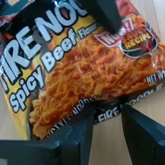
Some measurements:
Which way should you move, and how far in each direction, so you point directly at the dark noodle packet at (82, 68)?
17 millimetres to the left and 33 millimetres up
